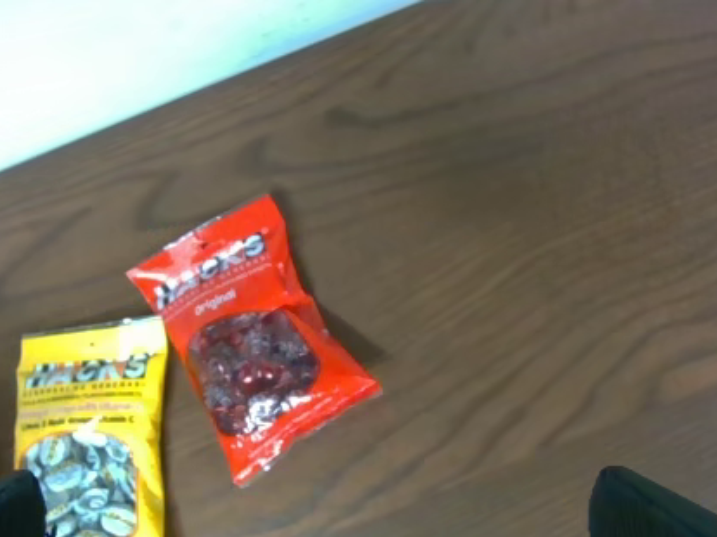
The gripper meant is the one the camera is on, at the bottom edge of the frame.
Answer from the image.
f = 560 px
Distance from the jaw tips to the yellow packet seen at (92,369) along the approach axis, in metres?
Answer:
Roughly 0.257 metres
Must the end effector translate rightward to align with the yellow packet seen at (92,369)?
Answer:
No
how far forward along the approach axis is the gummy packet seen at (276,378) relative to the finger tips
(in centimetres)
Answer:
Roughly 23.1 centimetres
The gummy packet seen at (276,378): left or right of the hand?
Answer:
Left
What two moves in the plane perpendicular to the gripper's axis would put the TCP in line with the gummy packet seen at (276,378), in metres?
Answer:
Left 0.022 metres, then down 0.115 metres
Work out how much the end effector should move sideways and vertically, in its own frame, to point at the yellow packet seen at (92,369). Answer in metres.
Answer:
Left 0.148 metres, then down 0.125 metres
